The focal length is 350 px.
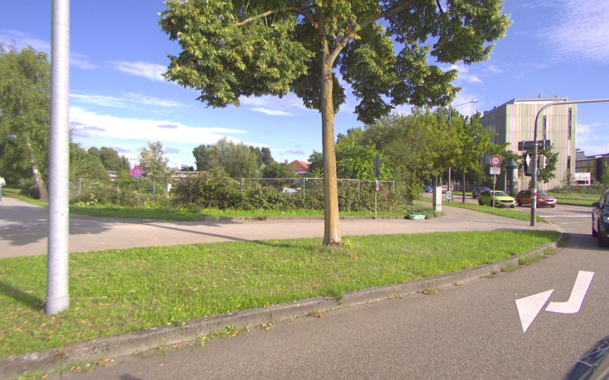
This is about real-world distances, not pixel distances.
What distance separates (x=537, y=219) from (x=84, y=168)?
4476 centimetres

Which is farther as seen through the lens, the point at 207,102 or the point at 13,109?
the point at 13,109

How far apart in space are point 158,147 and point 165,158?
2.63 m

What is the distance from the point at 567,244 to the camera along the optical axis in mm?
10046

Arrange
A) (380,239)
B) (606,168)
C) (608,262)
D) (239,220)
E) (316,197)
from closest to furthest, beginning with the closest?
(608,262)
(380,239)
(239,220)
(316,197)
(606,168)

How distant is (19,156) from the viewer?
89.8 ft

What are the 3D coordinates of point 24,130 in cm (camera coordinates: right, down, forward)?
(-2066, -420, 2595)

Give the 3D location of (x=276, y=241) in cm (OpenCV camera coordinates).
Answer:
(-72, 128, 908)

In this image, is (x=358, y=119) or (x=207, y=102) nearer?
(x=207, y=102)

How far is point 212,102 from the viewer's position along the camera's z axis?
249 inches

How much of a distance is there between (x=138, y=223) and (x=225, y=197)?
28.0 ft

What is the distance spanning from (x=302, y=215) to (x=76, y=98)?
38.5 feet

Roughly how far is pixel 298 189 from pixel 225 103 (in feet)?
49.8

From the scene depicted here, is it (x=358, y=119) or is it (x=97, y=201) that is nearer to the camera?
(x=358, y=119)

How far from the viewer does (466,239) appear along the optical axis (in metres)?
10.1

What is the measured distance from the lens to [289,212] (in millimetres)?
16907

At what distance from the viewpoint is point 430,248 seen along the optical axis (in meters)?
8.56

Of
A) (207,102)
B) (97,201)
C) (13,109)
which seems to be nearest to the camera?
(207,102)

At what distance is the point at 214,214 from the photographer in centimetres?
1460

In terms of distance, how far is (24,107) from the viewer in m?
26.7

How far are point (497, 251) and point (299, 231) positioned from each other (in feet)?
17.8

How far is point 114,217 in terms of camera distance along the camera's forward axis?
1374 cm

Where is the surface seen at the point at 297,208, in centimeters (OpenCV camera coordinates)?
(-36, 98, 1931)
